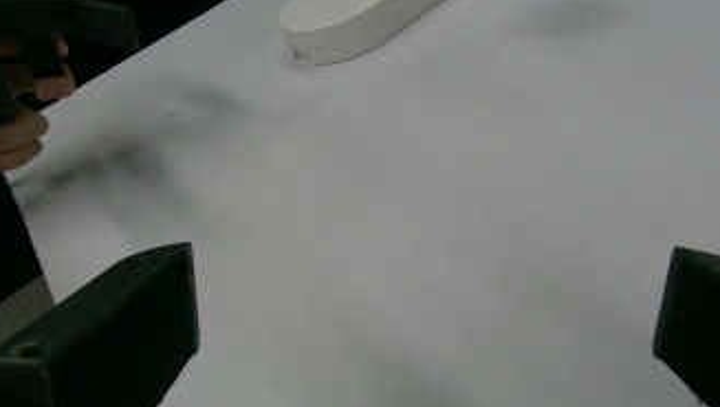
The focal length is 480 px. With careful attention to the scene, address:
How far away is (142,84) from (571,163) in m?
0.422

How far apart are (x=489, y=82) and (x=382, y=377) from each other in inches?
7.40

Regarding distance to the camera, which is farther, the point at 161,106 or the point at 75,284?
the point at 161,106

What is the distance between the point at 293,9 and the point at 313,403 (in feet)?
1.044

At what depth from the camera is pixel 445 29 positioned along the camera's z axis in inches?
13.79

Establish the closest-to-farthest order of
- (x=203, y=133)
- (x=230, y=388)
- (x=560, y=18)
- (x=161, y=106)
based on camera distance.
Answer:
(x=230, y=388), (x=560, y=18), (x=203, y=133), (x=161, y=106)

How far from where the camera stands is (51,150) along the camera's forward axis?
44.3cm

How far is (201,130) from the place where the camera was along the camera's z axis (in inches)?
14.58

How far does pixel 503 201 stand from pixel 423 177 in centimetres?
4.6

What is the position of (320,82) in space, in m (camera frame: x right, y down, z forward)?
(-0.029, -0.089, 0.359)

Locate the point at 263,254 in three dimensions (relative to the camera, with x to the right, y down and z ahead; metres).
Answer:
(-0.050, 0.026, 0.250)

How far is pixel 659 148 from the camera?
20.8cm

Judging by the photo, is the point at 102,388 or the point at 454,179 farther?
the point at 454,179

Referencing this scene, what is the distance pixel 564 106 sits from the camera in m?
0.249

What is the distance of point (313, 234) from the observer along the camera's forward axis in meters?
0.247

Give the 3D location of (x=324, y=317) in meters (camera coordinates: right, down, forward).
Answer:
(-0.015, 0.050, 0.207)

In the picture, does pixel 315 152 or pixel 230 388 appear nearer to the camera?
pixel 230 388

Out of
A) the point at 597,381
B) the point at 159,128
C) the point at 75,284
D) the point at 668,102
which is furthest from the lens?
the point at 159,128

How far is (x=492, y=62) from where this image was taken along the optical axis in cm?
30.0

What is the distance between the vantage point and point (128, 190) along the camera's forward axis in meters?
0.344

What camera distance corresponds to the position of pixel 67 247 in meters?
0.319

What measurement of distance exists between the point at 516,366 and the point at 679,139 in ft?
0.424
